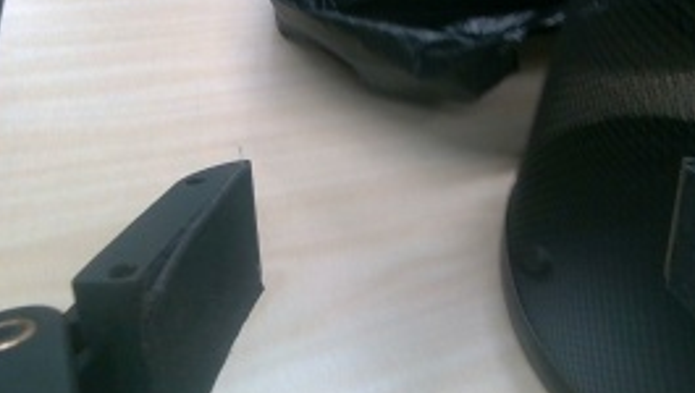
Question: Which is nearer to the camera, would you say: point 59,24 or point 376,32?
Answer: Point 376,32.

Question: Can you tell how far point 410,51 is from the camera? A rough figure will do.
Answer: 24 centimeters.

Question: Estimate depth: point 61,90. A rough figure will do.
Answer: 30 centimeters.

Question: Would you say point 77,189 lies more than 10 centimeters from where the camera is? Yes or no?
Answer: Yes.

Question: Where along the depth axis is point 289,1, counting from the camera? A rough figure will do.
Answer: 27 centimeters.

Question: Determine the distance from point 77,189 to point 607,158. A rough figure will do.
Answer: 22 centimeters.

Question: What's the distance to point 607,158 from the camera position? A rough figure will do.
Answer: 17 centimeters.

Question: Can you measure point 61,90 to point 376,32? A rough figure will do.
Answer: 16 centimeters.

